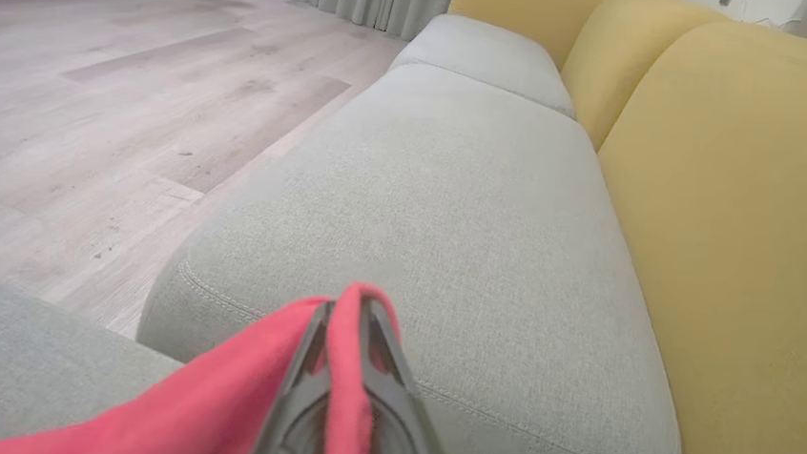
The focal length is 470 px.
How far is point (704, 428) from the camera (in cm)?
47.1
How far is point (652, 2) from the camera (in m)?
1.318
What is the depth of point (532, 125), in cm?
102.2
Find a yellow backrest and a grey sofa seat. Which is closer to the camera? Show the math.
Yellow backrest: pixel (775, 154), depth ≈ 54.9 cm
Grey sofa seat: pixel (437, 196), depth ≈ 62.1 cm
Compare the depths: 54.9 < 62.1
Closer: yellow backrest
